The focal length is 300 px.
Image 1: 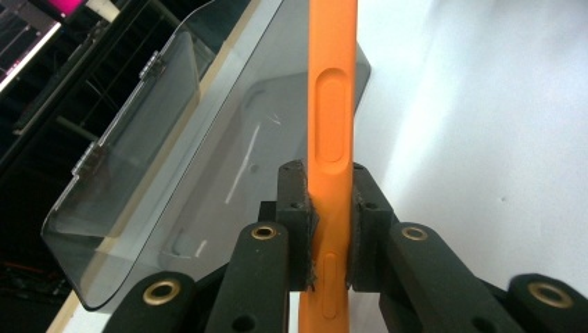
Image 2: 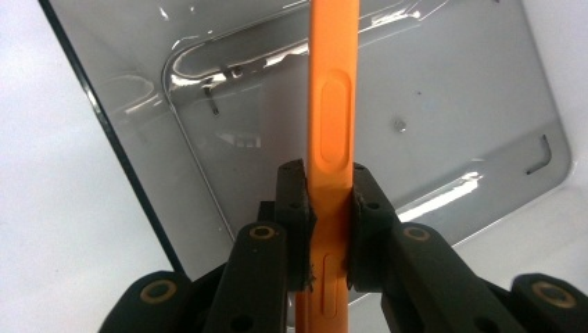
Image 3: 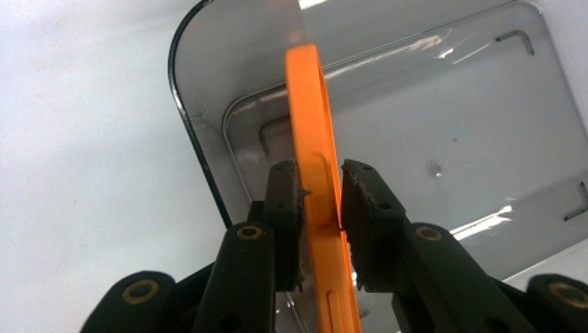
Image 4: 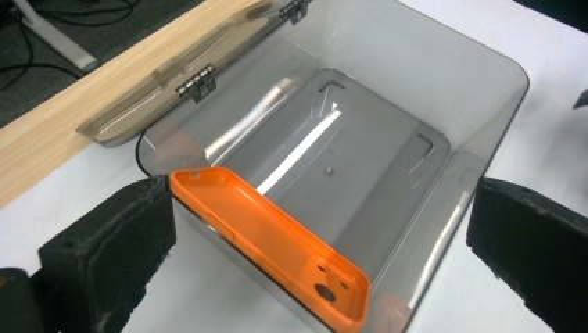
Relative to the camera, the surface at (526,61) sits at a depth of thirty-seven centimetres.
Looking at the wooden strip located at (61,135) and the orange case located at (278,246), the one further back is the wooden strip.
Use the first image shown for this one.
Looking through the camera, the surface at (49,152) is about one hundred twenty centimetres away.
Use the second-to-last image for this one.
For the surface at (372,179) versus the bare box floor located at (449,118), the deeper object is the bare box floor located at (449,118).
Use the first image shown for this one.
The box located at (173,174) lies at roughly thirty-six centimetres from the camera.
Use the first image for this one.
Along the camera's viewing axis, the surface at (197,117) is thirty-seven centimetres out.
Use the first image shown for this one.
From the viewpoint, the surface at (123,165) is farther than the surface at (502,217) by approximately fifteen centimetres.
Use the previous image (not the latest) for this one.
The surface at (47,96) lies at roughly sixteen centimetres from the camera.
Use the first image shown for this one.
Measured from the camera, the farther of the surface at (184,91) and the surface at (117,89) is the surface at (117,89).
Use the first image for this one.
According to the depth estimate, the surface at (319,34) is eight centimetres from the camera.
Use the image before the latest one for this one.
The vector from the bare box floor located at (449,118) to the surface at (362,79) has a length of six centimetres.
